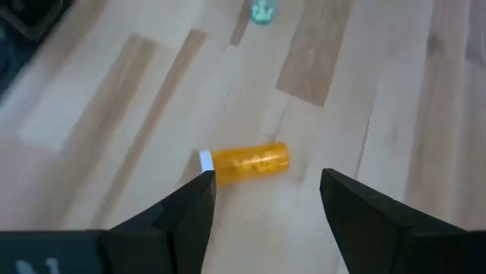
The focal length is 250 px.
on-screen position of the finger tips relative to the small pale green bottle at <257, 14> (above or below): below
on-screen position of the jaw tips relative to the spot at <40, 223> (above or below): above
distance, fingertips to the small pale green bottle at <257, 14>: 17 cm
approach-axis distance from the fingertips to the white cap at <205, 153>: 6 cm
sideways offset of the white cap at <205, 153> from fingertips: 4 cm left
